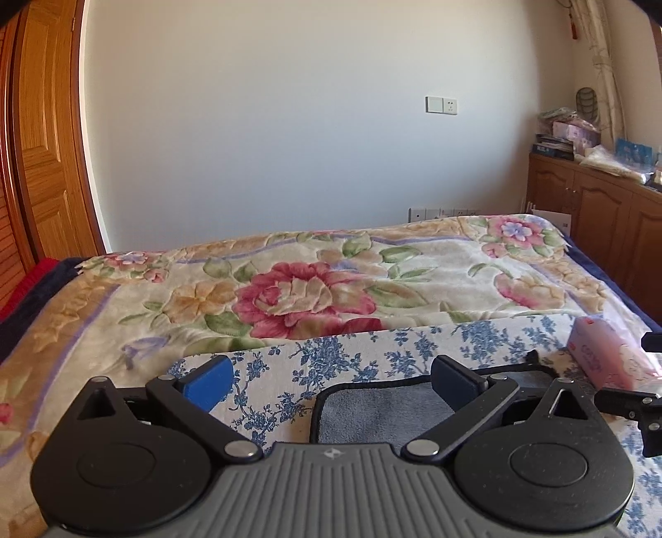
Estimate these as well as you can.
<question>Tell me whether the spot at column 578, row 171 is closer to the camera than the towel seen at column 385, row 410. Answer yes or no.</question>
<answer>no</answer>
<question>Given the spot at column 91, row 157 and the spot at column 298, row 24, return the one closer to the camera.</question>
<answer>the spot at column 298, row 24</answer>
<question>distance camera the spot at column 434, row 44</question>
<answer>110.7 centimetres</answer>
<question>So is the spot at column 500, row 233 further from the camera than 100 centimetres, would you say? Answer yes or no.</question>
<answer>no</answer>
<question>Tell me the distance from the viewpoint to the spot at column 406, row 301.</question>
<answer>54.2 centimetres</answer>
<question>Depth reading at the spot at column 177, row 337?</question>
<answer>46.4 centimetres</answer>
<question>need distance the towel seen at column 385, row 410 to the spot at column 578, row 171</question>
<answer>148.3 centimetres</answer>
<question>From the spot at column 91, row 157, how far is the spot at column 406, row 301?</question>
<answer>178.9 centimetres</answer>
